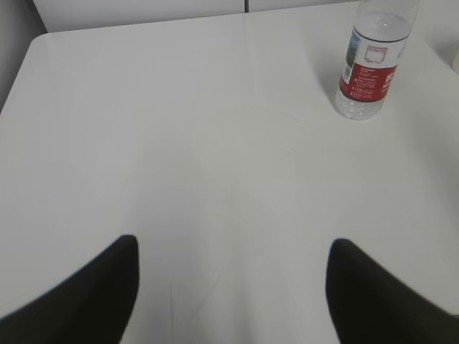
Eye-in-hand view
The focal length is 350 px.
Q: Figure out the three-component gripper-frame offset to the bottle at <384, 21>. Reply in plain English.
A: 6.4 in to the right, 2.9 in up and 12.2 in forward to reach the bottle at <384, 21>.
